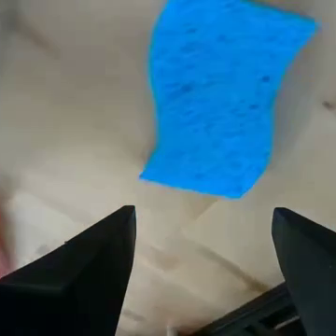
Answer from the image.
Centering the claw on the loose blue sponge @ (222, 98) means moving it 0.011 m right and 0.037 m up.
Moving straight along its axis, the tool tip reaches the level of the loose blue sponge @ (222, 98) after 0.063 m.
